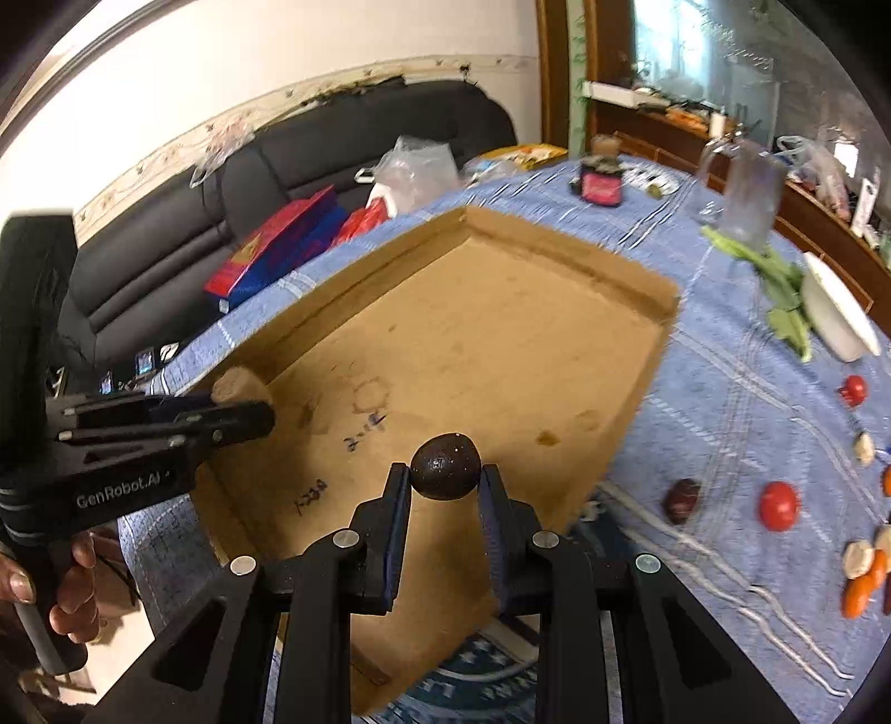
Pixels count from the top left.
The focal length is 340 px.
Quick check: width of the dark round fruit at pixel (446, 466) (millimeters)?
Roughly 25 mm

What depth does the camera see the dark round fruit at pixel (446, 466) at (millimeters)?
Roughly 114 mm

